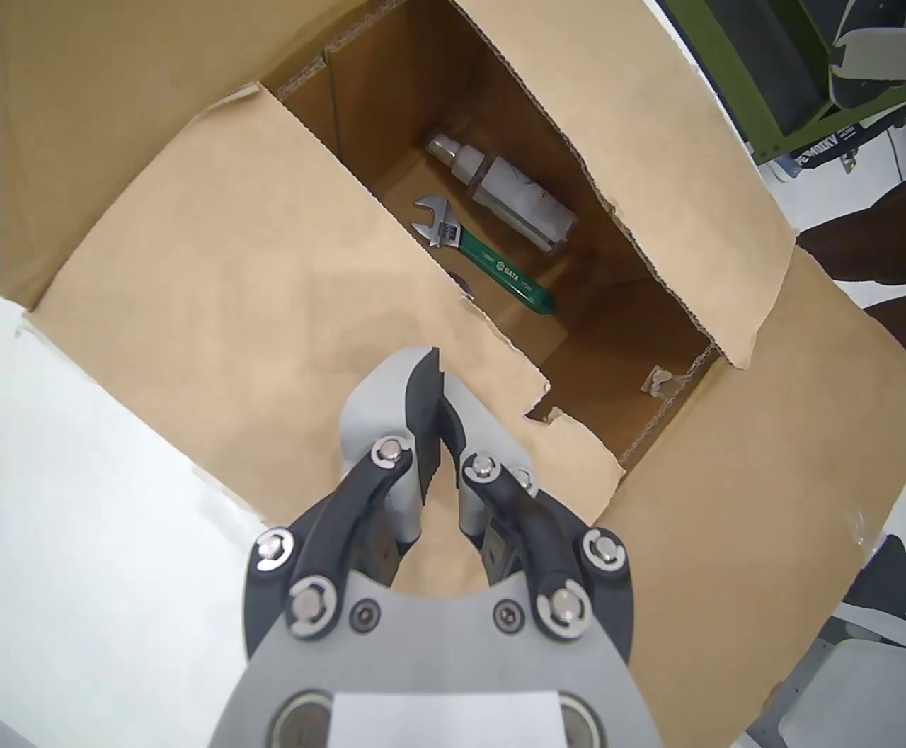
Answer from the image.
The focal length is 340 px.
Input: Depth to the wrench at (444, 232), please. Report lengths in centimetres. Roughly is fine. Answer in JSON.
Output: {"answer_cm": 29}
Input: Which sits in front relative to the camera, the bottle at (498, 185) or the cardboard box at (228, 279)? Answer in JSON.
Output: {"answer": "cardboard box"}
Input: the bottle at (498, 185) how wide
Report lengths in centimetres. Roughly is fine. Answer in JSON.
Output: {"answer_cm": 4}
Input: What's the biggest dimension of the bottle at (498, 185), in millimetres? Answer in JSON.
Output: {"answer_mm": 139}
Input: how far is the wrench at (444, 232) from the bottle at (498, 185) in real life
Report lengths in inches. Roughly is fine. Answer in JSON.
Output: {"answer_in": 2}
